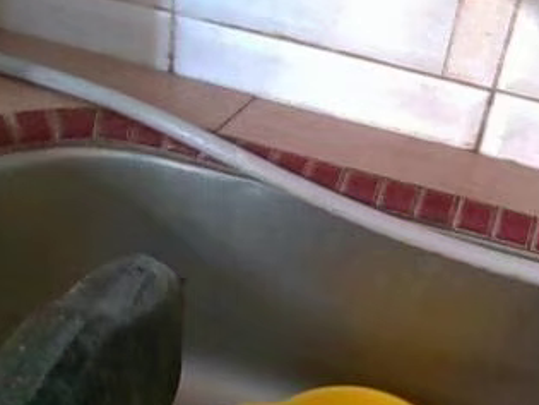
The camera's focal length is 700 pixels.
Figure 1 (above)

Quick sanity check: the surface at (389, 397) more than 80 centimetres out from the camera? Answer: no
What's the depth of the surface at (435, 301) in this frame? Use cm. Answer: Its depth is about 33.0 centimetres.
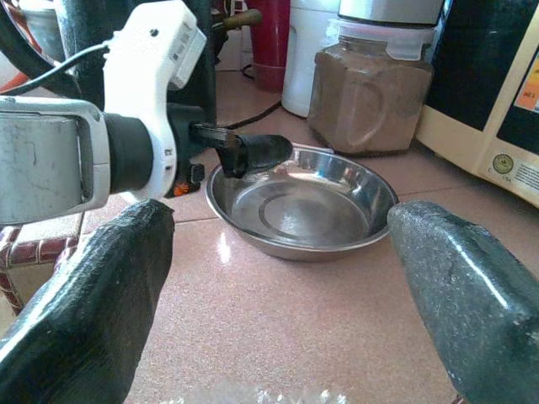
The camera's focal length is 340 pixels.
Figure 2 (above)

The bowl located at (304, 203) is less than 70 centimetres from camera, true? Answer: yes
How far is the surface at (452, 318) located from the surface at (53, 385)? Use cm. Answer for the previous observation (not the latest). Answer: ~29.0 centimetres
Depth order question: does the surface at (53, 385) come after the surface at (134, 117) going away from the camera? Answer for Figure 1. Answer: no
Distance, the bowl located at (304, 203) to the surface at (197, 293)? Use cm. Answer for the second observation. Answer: It comes to 13.9 centimetres.
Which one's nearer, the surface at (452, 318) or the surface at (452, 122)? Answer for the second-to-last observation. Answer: Going with the surface at (452, 318).
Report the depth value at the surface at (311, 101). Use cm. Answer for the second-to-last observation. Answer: It's 41.2 centimetres away.
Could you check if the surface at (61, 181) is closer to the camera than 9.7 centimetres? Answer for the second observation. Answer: no
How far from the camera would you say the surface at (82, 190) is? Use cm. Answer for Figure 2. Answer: Roughly 15.8 centimetres from the viewpoint.
